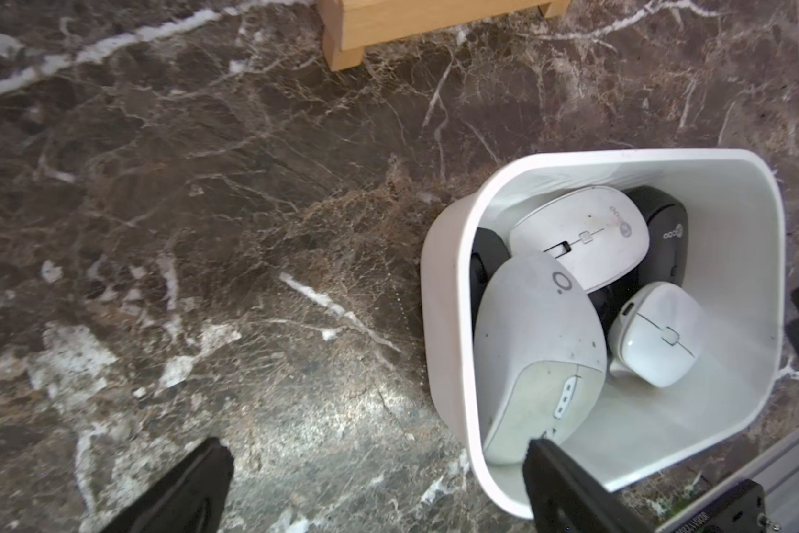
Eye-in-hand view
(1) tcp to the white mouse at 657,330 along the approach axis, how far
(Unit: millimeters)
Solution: 104 millimeters
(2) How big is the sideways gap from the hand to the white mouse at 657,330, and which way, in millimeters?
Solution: right by 178 millimeters
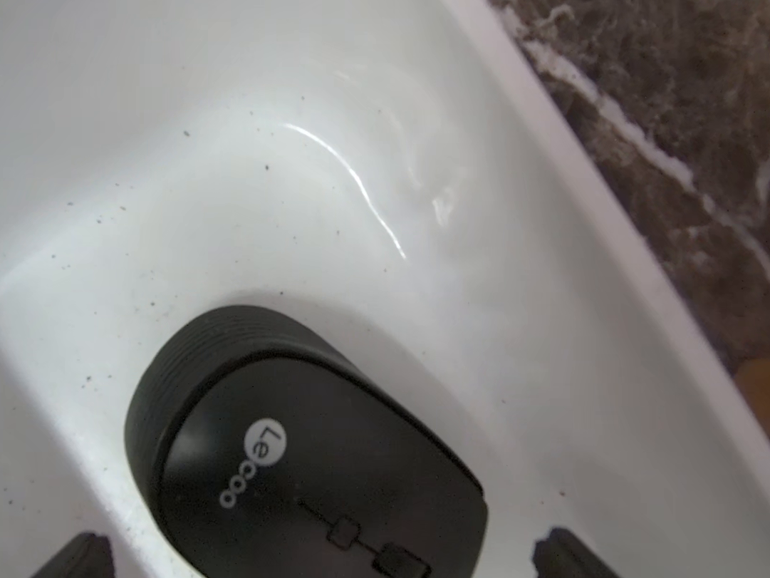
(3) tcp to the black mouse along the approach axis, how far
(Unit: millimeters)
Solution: 17 millimeters
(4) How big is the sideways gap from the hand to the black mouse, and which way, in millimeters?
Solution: left by 3 millimeters
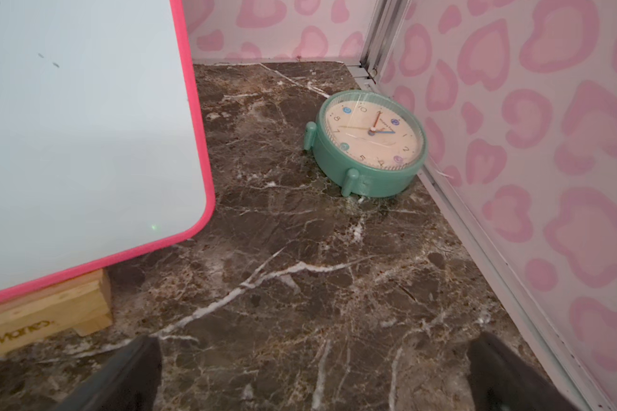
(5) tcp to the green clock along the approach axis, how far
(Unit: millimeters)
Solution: 259 millimeters
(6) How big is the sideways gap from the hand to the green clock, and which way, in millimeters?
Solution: right by 57 millimeters
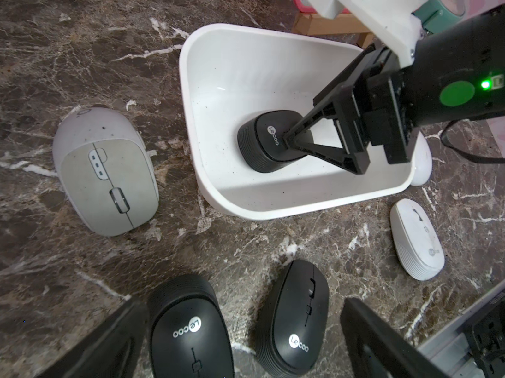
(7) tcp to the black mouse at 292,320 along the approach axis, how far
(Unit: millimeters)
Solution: 54 millimeters
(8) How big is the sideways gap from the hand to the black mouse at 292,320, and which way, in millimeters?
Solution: right by 42 millimeters
